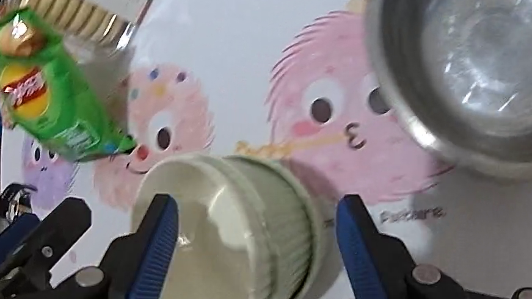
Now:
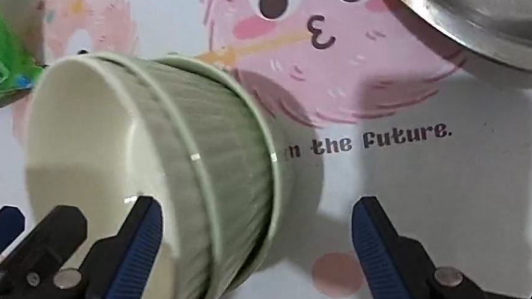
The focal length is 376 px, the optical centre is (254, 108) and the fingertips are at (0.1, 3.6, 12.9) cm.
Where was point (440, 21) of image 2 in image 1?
[435, 145]
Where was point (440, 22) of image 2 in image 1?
[435, 147]
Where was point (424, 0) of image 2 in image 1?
[425, 127]
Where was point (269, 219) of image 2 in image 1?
[307, 273]
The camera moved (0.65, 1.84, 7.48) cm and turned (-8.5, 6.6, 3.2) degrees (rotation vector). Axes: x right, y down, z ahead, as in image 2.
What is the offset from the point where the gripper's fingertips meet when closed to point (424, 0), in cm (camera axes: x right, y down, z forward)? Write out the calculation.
Same point in image 1: (425, 127)
Lens distortion: too large to triangulate
Depth ≈ 12.7 cm
Right of the camera ≈ 6.4 cm
Down from the camera ≈ -4.1 cm
Offset = (right, down, depth) − fingertips = (6.4, -4.1, 12.7) − (0.1, 3.6, 12.9) = (6.3, -7.7, -0.2) cm
Would closing now pinch that exact spot? no
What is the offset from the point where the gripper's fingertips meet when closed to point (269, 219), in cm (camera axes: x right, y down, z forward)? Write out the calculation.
Same point in image 1: (307, 273)
Lens distortion: too large to triangulate
Depth ≈ 15.1 cm
Right of the camera = (x − centre x) × depth ÷ focal length = (269 − 254) × 15.1 ÷ 376 = 0.6 cm
Down from the camera = (y − centre y) × depth ÷ focal length = (219 − 108) × 15.1 ÷ 376 = 4.5 cm
Offset = (right, down, depth) − fingertips = (0.6, 4.5, 15.1) − (0.1, 3.6, 12.9) = (0.5, 0.9, 2.2) cm
Would closing now pinch that exact spot? no
